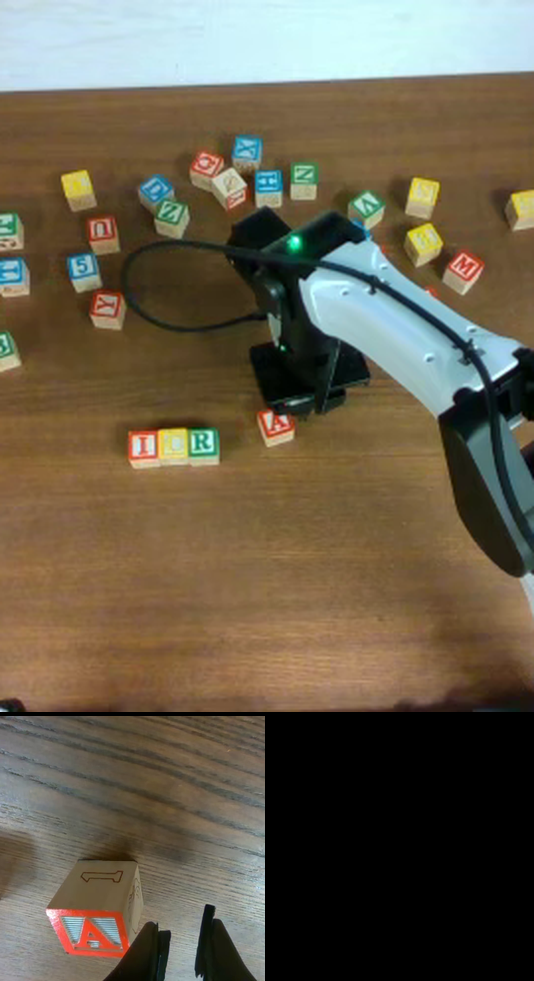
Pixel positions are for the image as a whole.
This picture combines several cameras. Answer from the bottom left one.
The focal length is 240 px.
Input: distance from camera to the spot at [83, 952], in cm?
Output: 10.5 centimeters
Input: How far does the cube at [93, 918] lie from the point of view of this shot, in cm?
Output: 9.3 centimeters
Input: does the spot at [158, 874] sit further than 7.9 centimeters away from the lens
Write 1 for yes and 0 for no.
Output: 1
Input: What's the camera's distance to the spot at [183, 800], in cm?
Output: 9.0 centimeters
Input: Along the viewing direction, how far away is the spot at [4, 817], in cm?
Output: 11.3 centimeters
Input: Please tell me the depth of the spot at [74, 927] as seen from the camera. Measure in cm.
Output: 9.8 centimeters
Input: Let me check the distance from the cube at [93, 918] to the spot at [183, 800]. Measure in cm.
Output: 5.6 centimeters
